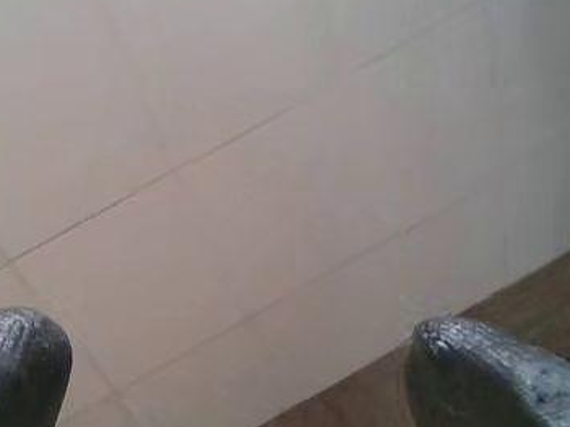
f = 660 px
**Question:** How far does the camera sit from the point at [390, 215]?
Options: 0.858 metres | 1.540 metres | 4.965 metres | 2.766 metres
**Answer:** 0.858 metres

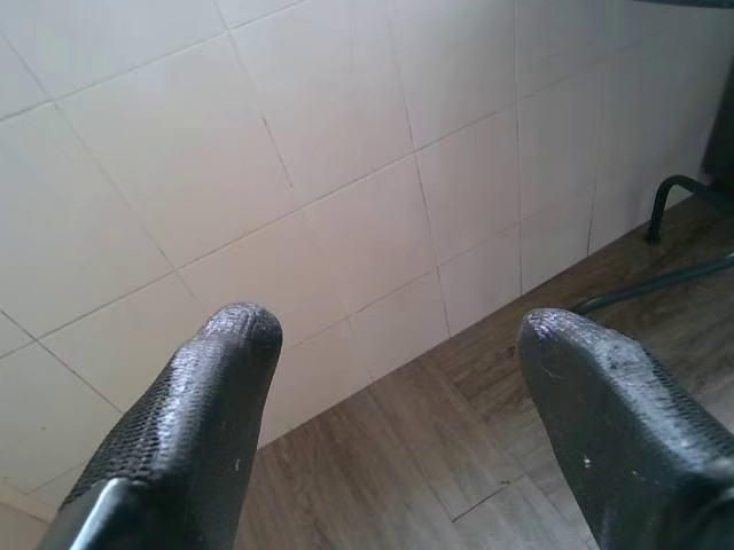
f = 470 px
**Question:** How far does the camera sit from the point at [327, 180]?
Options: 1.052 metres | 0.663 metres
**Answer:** 0.663 metres

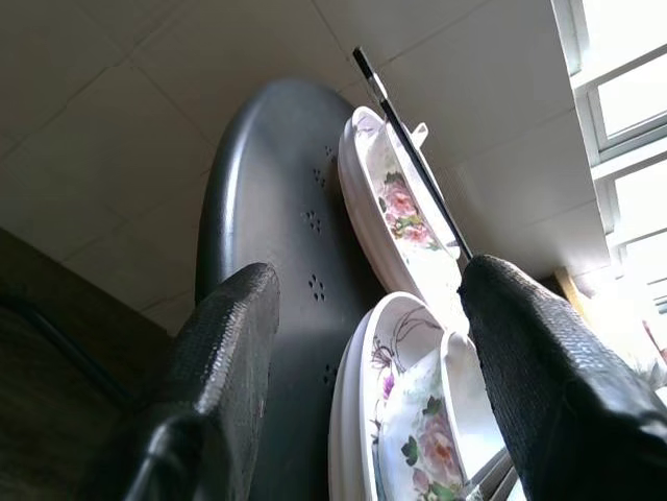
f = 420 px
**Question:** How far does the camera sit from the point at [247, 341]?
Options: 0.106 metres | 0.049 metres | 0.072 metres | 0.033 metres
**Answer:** 0.072 metres

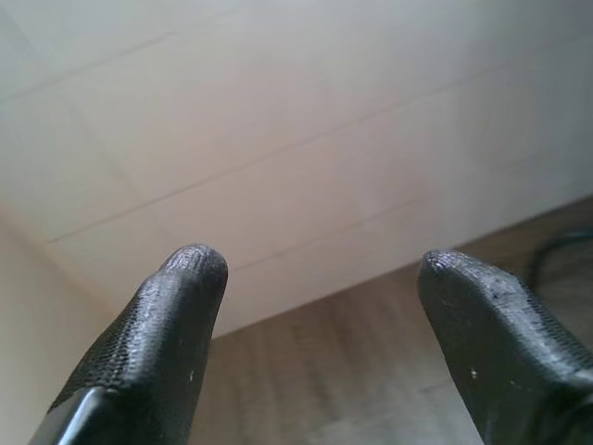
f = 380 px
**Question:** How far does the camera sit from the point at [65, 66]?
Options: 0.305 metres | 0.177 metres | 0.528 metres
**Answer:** 0.528 metres

